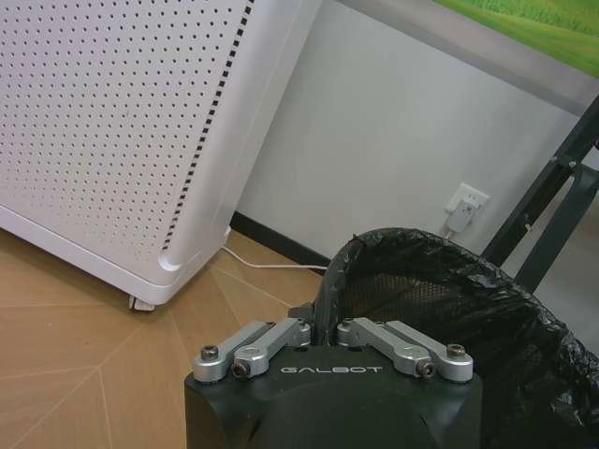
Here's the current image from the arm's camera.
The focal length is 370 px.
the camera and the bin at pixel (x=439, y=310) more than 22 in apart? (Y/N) N
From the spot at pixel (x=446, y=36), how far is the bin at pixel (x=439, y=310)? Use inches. 33.0
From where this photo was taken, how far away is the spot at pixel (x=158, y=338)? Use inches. 26.4
